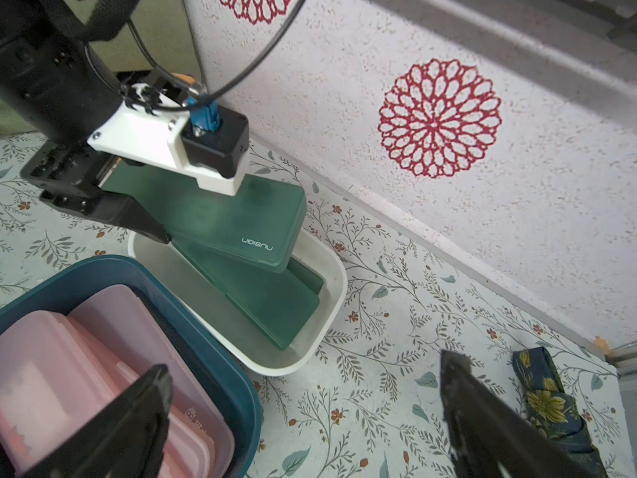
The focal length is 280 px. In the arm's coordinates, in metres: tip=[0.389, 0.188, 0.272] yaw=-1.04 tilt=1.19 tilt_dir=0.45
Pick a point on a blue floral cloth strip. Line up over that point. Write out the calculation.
Blue floral cloth strip: pixel (555, 418)
Going straight down, the gripper lands at: (258, 442)
Offset right in the image ≈ 0.349 m
Offset up in the image ≈ 0.034 m
Image right, in the arm's axes = (cos(yaw), sin(yaw)) = (cos(-1.04), sin(-1.04)) = (0.506, -0.862)
Image up, in the arm's axes = (-sin(yaw), cos(yaw)) = (0.862, 0.506)
Move = offset right · image right + offset up · image up = 0.349 · (0.506, -0.862) + 0.034 · (0.862, 0.506) = (0.206, -0.284) m
New position = tip + move = (0.389, 0.188) + (0.206, -0.284) = (0.595, -0.096) m
Length of the move = √(0.206² + (-0.284)²) = 0.351 m
Lined up already (within 0.02 m)? 0.351 ≥ 0.02, so no
